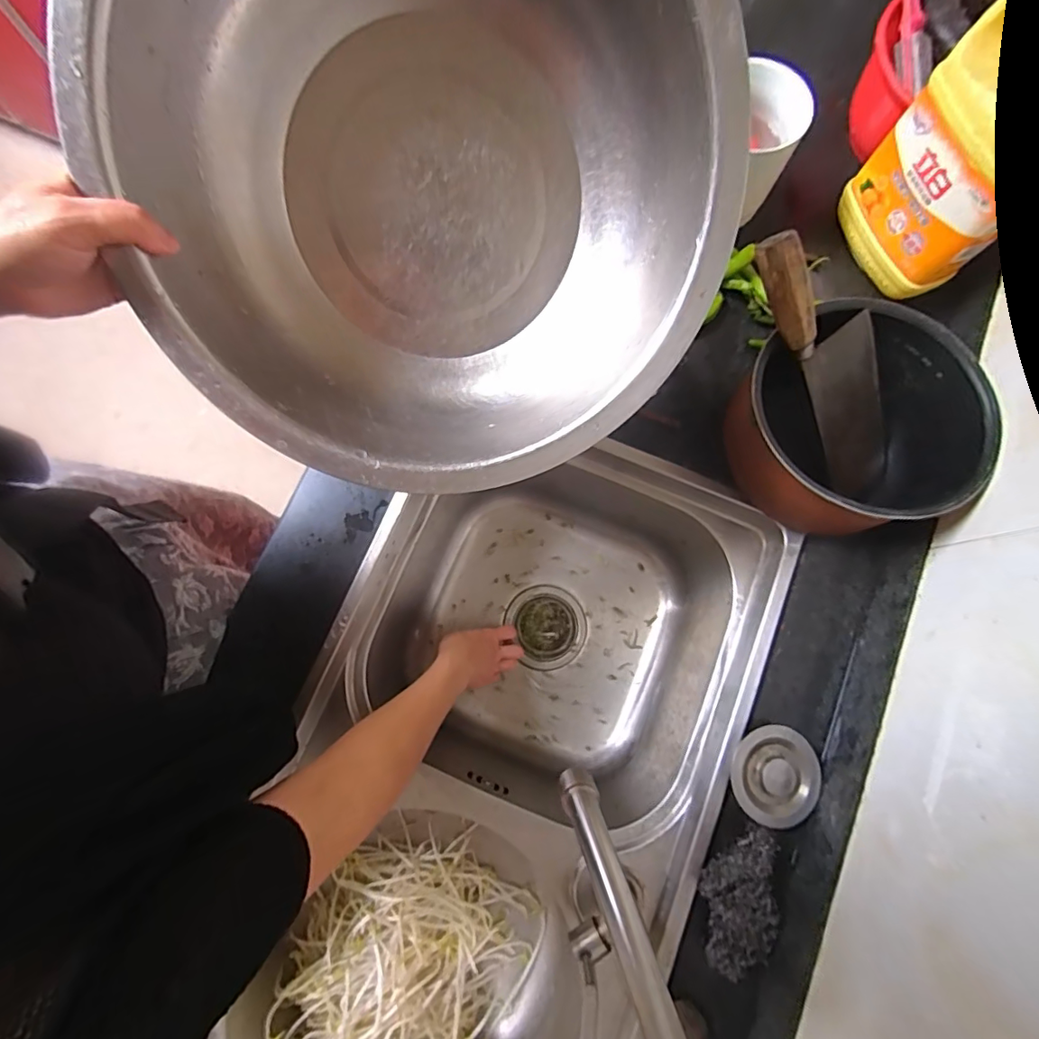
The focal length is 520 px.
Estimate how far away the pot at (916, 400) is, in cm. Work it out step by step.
Edge pixels: (724, 420), (1002, 420)
True size ≈ 26.4 cm
Size in the image = 1002 - 724 = 278 px
Depth = focal length × true size / size in the image = 520 × 26.4 / 278 = 49.4 cm
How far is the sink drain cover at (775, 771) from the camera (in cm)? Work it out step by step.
Edge pixels: (775, 724), (775, 830)
True size ≈ 9.7 cm
Size in the image = 830 - 724 = 106 px
Depth = focal length × true size / size in the image = 520 × 9.7 / 106 = 47.6 cm
